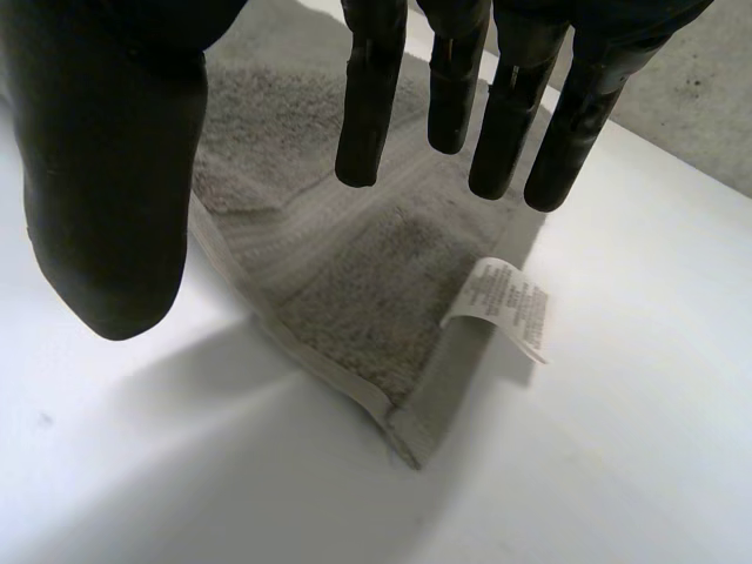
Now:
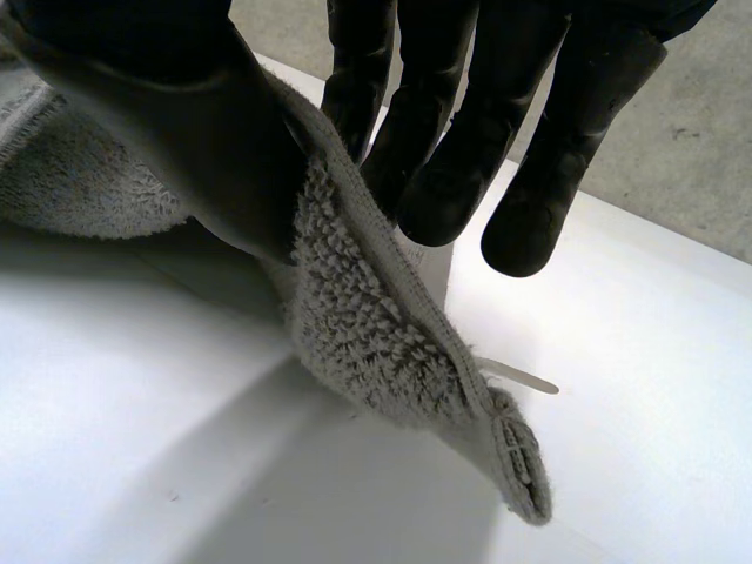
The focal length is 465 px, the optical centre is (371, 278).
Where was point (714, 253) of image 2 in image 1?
out of view
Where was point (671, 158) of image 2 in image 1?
out of view
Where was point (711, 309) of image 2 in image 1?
out of view
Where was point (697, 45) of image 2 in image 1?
out of view
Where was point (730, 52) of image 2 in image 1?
out of view
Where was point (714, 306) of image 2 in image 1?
out of view
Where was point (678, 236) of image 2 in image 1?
out of view
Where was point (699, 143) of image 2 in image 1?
out of view
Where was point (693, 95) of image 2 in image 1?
out of view
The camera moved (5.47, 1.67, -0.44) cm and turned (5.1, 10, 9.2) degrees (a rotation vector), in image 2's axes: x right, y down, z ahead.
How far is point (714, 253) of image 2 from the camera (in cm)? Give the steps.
Match in image 1: out of view, so can't triangulate
Depth by eye ≈ 56.0 cm
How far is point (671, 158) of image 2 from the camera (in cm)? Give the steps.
Match in image 1: out of view, so can't triangulate
Depth by eye ≈ 55.7 cm
